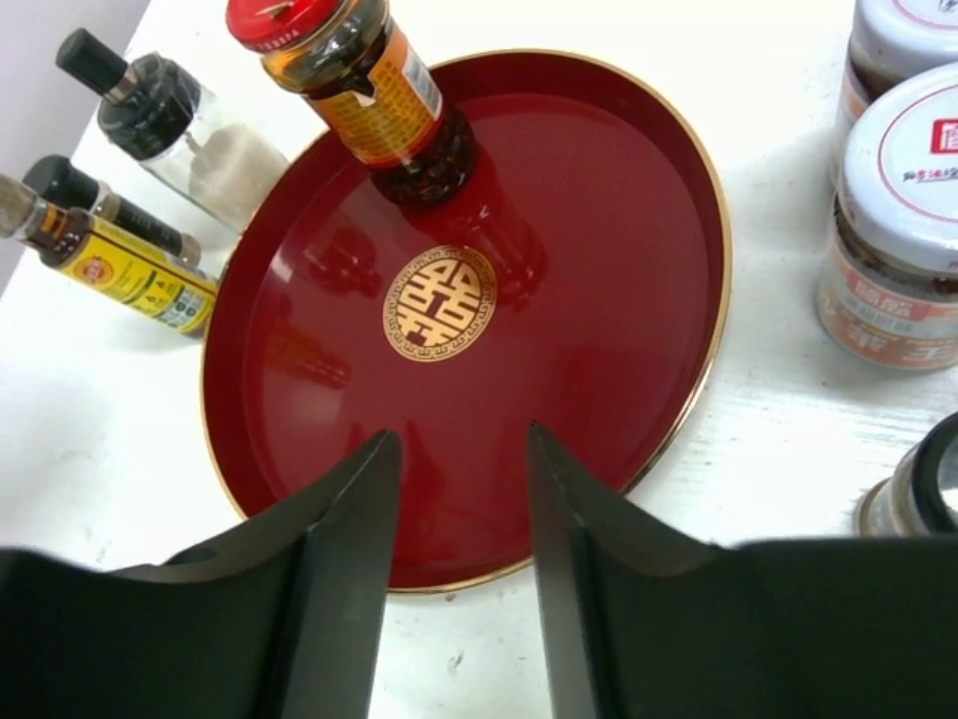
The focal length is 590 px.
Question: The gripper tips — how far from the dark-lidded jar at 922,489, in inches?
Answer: 4.1

